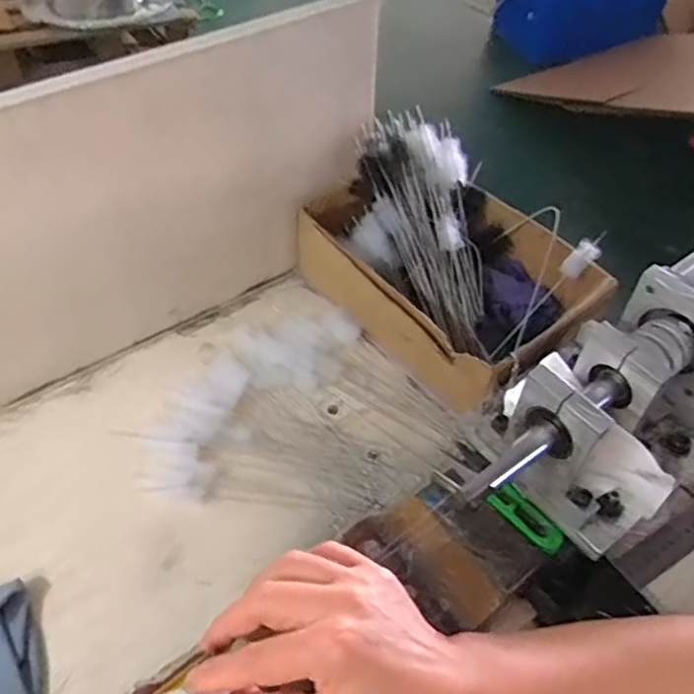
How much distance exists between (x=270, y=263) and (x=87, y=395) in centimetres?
24.1

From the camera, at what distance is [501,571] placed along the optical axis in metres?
0.488

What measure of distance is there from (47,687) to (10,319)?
0.313 metres

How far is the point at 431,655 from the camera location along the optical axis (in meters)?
0.319

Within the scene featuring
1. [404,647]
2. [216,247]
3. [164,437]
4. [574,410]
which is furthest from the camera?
[216,247]

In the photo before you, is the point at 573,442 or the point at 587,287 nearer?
the point at 573,442

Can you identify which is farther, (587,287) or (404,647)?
(587,287)

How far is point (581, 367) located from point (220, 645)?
0.325 m

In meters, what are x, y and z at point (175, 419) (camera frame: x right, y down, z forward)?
(-0.153, 0.065, 0.590)

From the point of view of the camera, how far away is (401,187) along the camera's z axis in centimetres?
68.4

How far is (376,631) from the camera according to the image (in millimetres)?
312

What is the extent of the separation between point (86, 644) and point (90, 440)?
0.551 ft

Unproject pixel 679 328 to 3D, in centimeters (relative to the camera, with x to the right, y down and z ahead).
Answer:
(25.2, -1.4, 49.8)

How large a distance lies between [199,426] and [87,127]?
26.6cm

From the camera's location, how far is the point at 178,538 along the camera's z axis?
0.539 meters

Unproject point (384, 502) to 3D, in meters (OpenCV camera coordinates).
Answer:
(0.033, 0.135, 0.574)

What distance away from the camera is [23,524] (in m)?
0.541

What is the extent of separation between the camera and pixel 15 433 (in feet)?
1.964

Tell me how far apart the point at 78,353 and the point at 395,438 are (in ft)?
1.058

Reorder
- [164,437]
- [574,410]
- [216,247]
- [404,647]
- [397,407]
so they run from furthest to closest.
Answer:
[216,247], [397,407], [164,437], [574,410], [404,647]

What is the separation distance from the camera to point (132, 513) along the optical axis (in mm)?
544

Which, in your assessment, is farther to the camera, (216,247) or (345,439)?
(216,247)

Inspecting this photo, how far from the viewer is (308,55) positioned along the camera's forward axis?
0.581 meters
